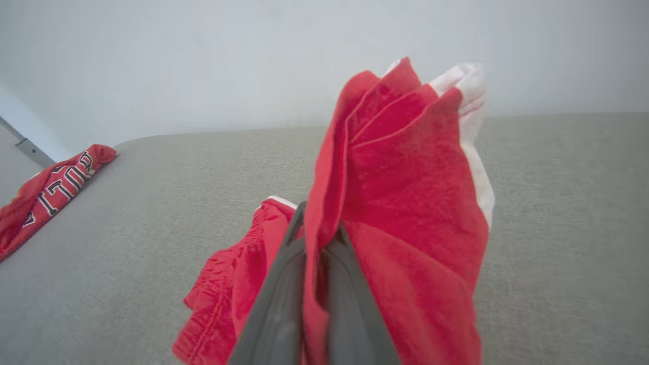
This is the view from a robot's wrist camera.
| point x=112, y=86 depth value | 24.5 in |
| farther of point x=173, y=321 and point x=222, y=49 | Point x=222, y=49 |
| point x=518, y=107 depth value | 15.7 in |
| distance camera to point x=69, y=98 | 27.3 in |
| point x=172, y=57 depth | 20.5 in |
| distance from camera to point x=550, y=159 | 9.0 in |
